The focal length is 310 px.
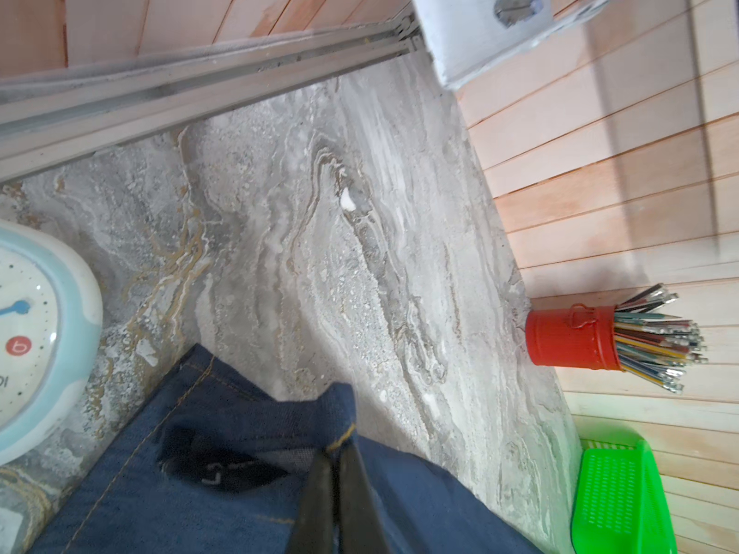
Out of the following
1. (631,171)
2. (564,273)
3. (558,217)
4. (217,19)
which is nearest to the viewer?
(217,19)

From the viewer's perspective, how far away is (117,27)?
19.2 cm

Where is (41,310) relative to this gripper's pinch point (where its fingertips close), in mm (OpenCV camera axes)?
(-128, -41, 25)

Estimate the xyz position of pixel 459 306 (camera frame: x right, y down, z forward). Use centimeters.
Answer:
(11.4, 3.7, 42.3)

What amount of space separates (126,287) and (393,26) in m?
0.486

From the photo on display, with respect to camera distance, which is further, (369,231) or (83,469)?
(369,231)

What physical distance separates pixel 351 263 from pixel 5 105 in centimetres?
25.7

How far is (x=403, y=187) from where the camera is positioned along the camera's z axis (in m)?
0.370

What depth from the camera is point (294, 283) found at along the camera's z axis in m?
0.247

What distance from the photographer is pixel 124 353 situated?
0.160 meters

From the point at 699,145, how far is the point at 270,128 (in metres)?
0.511

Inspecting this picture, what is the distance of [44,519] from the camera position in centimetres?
12.9

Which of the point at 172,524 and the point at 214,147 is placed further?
the point at 214,147

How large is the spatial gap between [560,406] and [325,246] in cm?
60.5

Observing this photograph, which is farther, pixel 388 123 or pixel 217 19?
pixel 388 123

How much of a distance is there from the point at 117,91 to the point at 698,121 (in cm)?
60.8

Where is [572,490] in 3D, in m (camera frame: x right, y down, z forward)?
(0.386, 0.384, 0.635)

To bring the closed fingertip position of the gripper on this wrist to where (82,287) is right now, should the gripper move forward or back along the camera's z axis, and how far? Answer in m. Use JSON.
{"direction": "forward", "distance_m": 0.037}

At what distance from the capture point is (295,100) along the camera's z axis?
27.3cm

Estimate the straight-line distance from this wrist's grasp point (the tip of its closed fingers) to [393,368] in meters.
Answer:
0.231

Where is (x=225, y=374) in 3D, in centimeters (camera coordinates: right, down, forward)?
(-9.3, 5.9, 18.9)

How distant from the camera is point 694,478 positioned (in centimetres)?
66.0

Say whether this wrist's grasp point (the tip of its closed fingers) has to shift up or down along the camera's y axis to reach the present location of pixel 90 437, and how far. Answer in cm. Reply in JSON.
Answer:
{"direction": "down", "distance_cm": 2.6}

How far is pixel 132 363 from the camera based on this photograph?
16.3 cm

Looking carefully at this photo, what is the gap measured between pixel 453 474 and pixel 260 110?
404mm

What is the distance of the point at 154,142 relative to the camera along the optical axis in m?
0.187

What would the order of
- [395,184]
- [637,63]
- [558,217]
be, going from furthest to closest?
[558,217], [637,63], [395,184]
